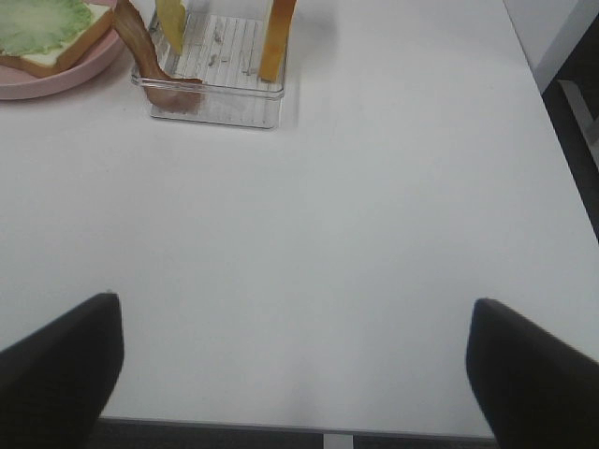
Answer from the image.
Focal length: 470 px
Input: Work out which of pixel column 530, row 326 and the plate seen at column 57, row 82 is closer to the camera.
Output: pixel column 530, row 326
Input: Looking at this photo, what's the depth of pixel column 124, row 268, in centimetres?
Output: 35.3
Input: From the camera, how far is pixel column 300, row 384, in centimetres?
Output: 31.9
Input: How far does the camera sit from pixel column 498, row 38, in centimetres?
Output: 56.4
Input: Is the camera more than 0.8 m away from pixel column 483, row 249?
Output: no
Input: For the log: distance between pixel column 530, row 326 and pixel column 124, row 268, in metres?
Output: 0.310
